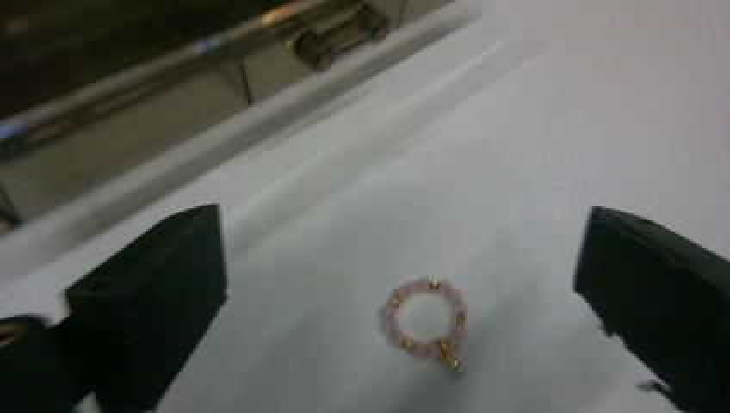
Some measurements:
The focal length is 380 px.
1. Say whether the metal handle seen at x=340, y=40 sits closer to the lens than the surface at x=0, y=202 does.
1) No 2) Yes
1) No
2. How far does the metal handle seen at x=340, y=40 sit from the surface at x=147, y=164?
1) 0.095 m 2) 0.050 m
1) 0.095 m
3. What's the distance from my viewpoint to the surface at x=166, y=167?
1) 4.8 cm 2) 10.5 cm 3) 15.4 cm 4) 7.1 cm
3) 15.4 cm
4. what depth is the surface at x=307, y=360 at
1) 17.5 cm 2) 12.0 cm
2) 12.0 cm
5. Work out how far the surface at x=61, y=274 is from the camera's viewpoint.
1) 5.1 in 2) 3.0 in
1) 5.1 in
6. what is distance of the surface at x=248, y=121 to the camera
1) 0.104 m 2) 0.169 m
2) 0.169 m
